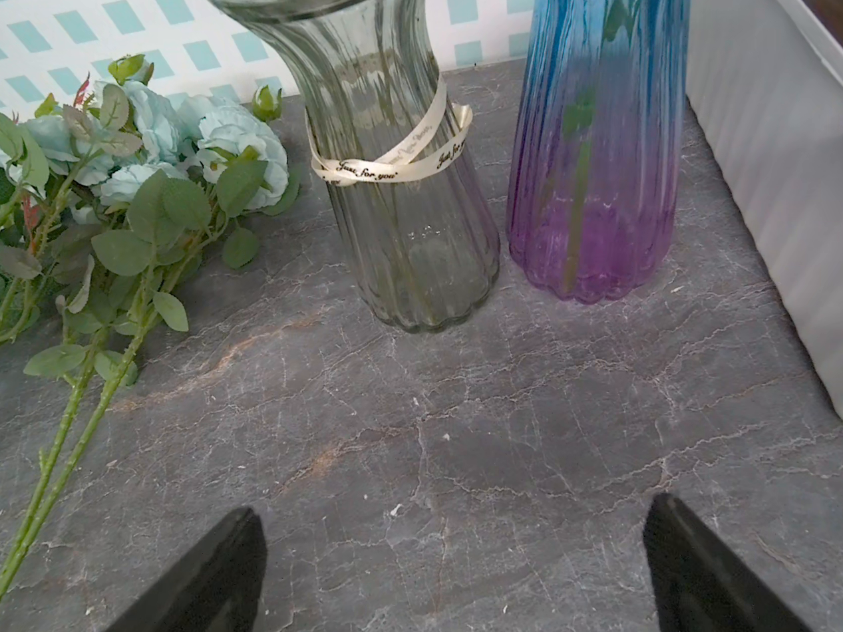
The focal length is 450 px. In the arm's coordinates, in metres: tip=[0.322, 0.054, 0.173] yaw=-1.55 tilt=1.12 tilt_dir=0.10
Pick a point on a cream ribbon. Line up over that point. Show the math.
Cream ribbon: at (382, 169)
Spot straight below the gripper: (505, 605)
Error right in the image ≈ -0.036 m
Error up in the image ≈ 0.150 m
Image right, in the arm's axes = (cos(yaw), sin(yaw)) = (cos(-1.55), sin(-1.55)) = (0.021, -1.000)
Image up, in the arm's axes = (-sin(yaw), cos(yaw)) = (1.000, 0.021)
Move = error right * image right + error up * image up = -0.036 * (0.021, -1.000) + 0.150 * (1.000, 0.021) = (0.149, 0.039) m
Goal = tip + move = (0.322, 0.054) + (0.149, 0.039) = (0.471, 0.093) m
Length of the move = sqrt(0.149^2 + 0.039^2) = 0.154 m
Already lined up (within 0.02 m)? 0.154 >= 0.02, so no
